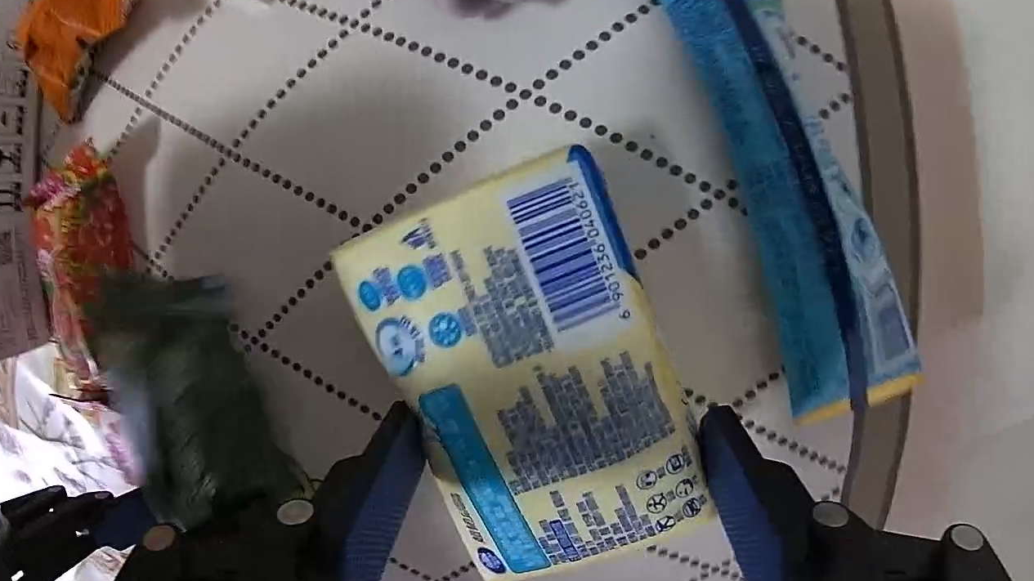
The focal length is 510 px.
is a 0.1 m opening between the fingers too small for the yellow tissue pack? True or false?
False.

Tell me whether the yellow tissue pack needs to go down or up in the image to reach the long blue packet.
Up.

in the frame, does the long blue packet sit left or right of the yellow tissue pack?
Right.

